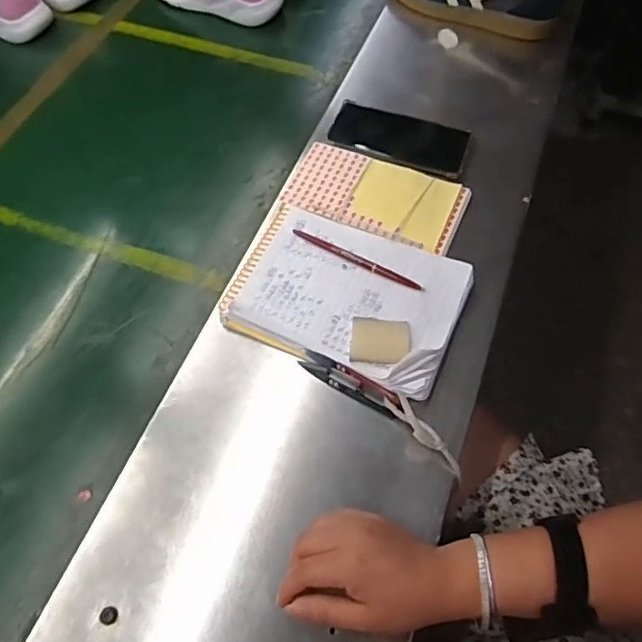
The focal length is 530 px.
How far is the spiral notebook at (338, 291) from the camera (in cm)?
52.2
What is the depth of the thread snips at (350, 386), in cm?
48.0
